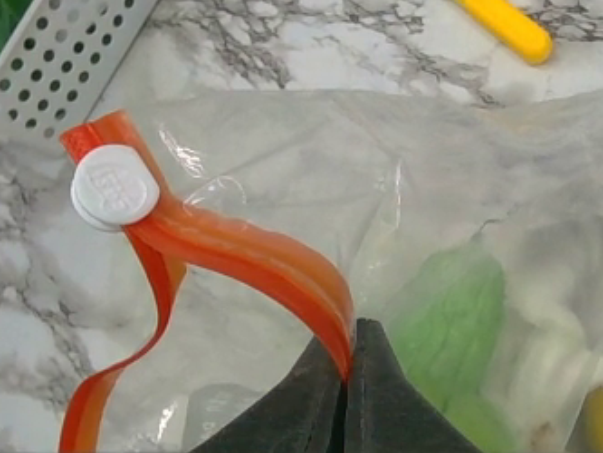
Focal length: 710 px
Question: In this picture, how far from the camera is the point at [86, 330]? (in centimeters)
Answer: 47.2 centimeters

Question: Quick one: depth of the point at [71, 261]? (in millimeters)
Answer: 494 millimeters

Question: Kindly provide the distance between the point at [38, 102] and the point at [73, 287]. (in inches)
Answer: 4.8 inches

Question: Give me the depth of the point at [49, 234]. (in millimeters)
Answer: 510 millimeters

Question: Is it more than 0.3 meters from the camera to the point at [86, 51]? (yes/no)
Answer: yes

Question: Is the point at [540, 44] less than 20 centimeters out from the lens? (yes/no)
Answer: no

